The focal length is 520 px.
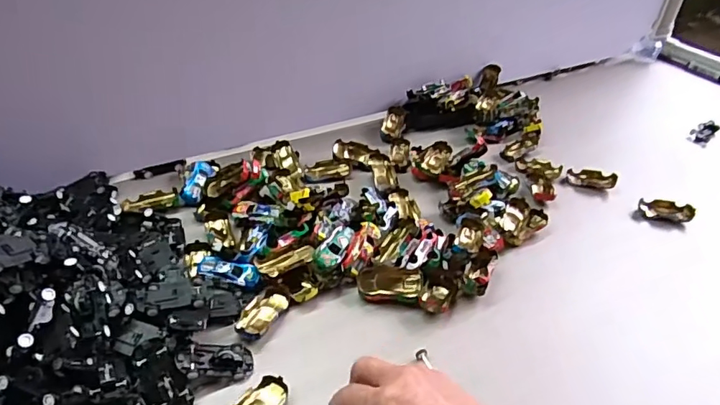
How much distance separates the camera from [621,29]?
42.46 inches

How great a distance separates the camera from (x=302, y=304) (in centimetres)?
50.6

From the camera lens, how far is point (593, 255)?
2.206ft

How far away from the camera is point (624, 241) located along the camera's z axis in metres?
0.663

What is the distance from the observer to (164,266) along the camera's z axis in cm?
51.7

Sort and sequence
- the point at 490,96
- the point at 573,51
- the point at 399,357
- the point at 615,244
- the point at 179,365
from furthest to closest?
the point at 573,51 > the point at 490,96 > the point at 615,244 > the point at 399,357 > the point at 179,365

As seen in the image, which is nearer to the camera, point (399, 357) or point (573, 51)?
point (399, 357)

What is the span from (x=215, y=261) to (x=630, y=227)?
51.1 centimetres

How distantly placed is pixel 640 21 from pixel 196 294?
3.414 ft

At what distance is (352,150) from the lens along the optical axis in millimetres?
709

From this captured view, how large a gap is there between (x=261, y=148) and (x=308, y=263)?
23.3 cm

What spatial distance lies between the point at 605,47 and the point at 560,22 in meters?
0.111

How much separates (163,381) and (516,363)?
0.457 metres

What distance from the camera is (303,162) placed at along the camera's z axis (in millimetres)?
685

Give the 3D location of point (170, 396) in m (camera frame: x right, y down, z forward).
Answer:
(-0.148, 0.151, 0.405)

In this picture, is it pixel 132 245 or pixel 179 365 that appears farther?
pixel 132 245

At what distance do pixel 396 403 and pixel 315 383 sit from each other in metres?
0.123

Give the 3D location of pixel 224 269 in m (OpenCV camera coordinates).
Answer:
(-0.135, 0.067, 0.517)

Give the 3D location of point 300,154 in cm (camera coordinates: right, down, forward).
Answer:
(-7.9, -6.3, 68.9)

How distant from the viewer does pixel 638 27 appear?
106.7cm

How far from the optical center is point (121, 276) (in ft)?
1.599

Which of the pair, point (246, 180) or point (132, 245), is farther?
point (246, 180)

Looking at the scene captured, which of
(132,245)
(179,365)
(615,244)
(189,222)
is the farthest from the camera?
(615,244)
